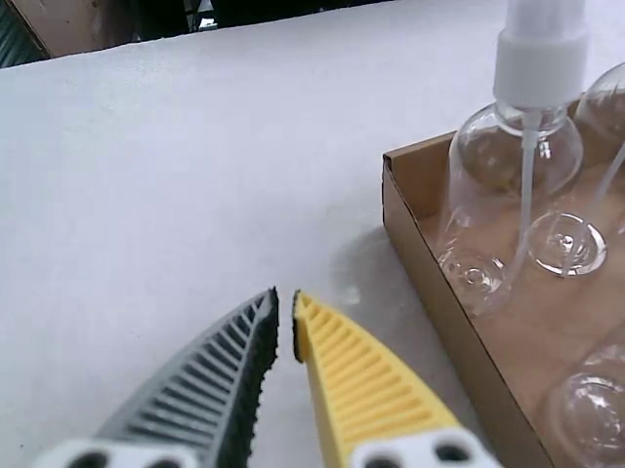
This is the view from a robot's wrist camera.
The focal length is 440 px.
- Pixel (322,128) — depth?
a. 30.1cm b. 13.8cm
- a.
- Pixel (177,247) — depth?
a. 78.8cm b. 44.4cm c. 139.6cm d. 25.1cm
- d.
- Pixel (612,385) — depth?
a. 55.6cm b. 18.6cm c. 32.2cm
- b.
